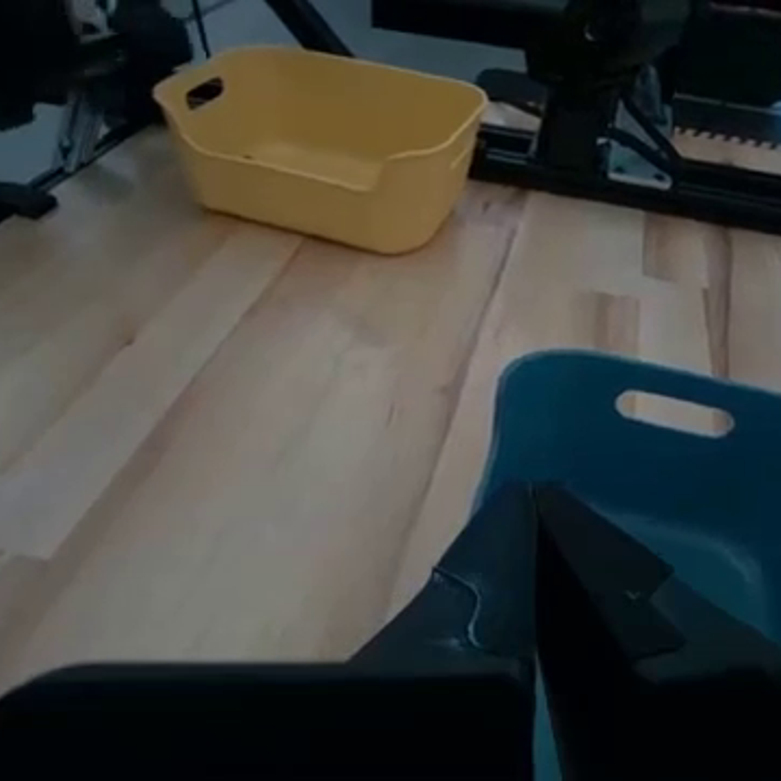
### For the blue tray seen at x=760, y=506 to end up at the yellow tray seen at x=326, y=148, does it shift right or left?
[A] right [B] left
B

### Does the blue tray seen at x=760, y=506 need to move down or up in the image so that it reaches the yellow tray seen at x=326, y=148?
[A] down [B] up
B

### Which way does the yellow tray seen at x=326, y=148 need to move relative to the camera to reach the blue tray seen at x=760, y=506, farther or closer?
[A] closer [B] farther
A

